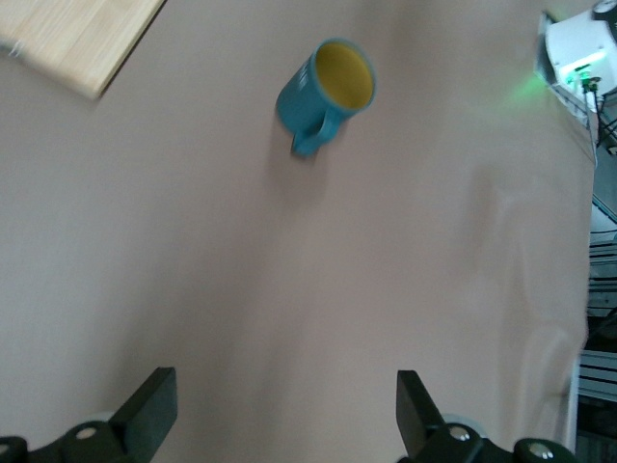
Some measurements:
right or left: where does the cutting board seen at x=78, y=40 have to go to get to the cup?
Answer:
Right.
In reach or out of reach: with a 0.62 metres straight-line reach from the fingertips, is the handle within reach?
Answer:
Yes.
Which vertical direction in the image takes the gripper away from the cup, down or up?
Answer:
Down.
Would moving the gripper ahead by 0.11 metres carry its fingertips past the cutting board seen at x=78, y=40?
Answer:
No.
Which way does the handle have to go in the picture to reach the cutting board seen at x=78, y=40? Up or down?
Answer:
Up.
